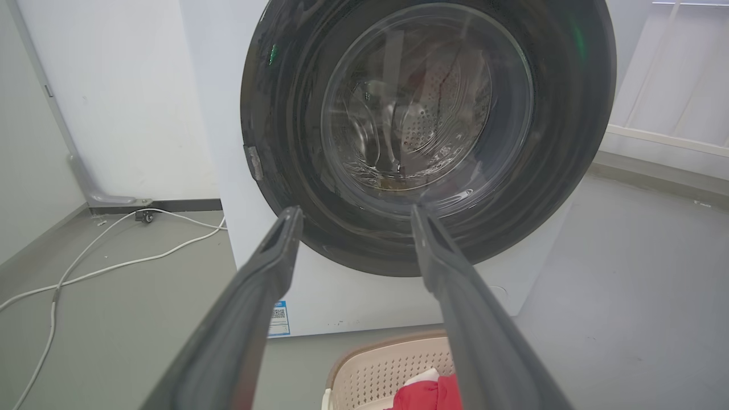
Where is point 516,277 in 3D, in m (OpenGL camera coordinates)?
(0.331, -0.175, -0.600)

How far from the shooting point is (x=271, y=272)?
0.078 metres

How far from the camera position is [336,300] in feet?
1.863

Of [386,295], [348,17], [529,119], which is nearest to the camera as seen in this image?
[348,17]

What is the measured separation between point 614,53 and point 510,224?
0.270 m

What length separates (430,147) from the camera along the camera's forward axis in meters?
0.478

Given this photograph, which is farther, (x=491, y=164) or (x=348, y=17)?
(x=491, y=164)

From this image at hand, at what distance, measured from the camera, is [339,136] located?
0.422 metres

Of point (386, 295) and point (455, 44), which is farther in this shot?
point (386, 295)

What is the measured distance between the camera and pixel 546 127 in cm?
40.3

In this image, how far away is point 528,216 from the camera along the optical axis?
457 millimetres

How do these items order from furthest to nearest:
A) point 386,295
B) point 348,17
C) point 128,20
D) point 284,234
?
1. point 128,20
2. point 386,295
3. point 348,17
4. point 284,234

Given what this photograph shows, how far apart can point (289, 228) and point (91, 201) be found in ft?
4.453

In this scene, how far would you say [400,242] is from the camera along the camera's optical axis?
478 millimetres

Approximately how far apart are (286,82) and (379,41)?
13.0 centimetres

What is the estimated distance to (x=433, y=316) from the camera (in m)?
0.638

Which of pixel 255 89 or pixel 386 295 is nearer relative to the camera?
pixel 255 89

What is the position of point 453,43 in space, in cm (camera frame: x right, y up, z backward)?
(12.2, 20.7, -37.4)

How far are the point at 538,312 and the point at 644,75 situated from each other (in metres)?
1.289

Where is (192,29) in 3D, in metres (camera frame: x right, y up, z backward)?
(-0.195, 0.190, -0.310)

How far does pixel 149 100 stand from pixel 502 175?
1068 mm

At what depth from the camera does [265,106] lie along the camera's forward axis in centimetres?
33.6

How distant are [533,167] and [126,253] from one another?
115.3 centimetres
